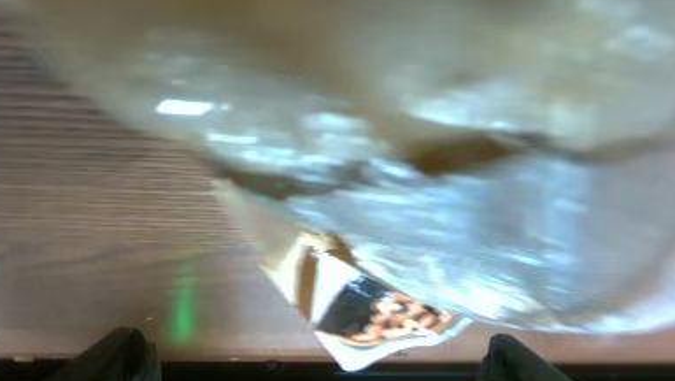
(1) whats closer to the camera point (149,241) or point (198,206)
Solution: point (198,206)
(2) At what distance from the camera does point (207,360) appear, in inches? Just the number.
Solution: 13.8
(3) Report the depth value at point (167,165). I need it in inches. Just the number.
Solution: 4.9
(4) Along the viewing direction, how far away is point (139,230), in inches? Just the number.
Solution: 6.2
